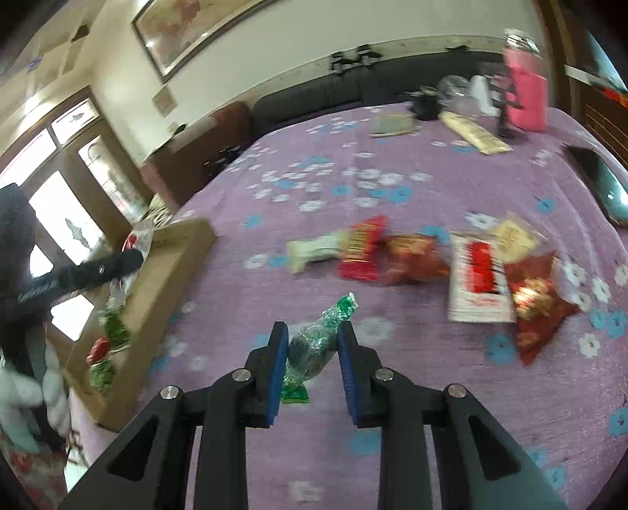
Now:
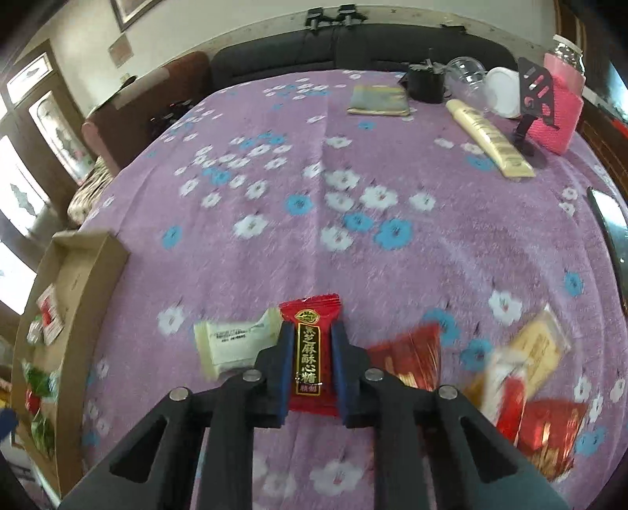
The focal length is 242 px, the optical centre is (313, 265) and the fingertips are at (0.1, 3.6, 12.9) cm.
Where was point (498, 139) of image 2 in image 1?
[478, 131]
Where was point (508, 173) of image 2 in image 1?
[485, 150]
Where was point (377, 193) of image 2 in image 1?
[390, 176]
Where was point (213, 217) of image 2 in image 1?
[283, 206]
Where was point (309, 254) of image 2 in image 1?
[349, 211]
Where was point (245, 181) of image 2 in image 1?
[304, 184]
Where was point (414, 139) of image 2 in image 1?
[417, 145]
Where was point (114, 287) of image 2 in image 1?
[202, 258]
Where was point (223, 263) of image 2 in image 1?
[293, 225]
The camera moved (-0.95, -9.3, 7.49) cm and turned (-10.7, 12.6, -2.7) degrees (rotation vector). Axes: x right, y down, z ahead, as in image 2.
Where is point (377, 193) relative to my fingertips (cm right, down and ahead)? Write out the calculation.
Match in image 1: (390, 176)
Lens distortion: too large to triangulate
Depth by eye ≈ 17.6 cm
Right of the camera ≈ 5.0 cm
Down from the camera ≈ -5.6 cm
Offset = (right, down, depth) − fingertips = (5.0, -5.6, 17.6) − (0.1, 3.6, 12.9) = (4.9, -9.2, 4.7) cm
Between the fingers? no
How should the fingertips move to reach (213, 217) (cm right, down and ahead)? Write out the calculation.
Match in image 1: (283, 206)
Lens distortion: small
With the camera's turn undone = (283, 206) rotated by (10.7, -12.6, 2.7) degrees = (227, 147)
Parallax in y = 147 − 217 = -70 px
Pixels from centre = 147 − 265 = -118 px
Depth = (focal length × move down − pixels from centre × move ahead) / parallax = (242 × (-9.3) − (-118) × 7.49) / (-70) = (-2250.6 − (-883.82)) / (-70) = -1366.78 / (-70) = 19.5 cm
Right of the camera ≈ -8.7 cm
Down from the camera ≈ -4.2 cm
Offset = (right, down, depth) − fingertips = (-8.7, -4.2, 19.5) − (0.1, 3.6, 12.9) = (-8.8, -7.8, 6.6) cm
Between the fingers? no
